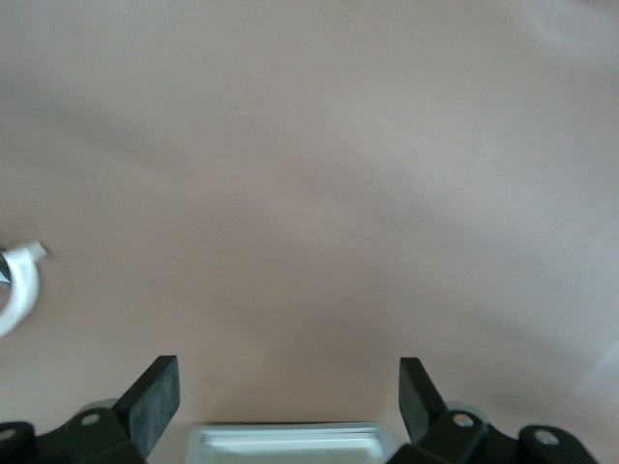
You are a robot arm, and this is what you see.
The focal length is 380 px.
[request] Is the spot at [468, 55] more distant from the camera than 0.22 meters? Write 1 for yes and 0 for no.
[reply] 1
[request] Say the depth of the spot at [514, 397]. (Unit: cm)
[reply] 62.3 centimeters
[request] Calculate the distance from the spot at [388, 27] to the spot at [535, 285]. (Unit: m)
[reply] 0.410 meters
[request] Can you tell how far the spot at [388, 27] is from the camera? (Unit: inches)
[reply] 15.4 inches
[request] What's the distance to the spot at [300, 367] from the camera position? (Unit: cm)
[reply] 53.3 centimeters
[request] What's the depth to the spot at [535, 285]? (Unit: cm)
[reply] 54.3 centimeters
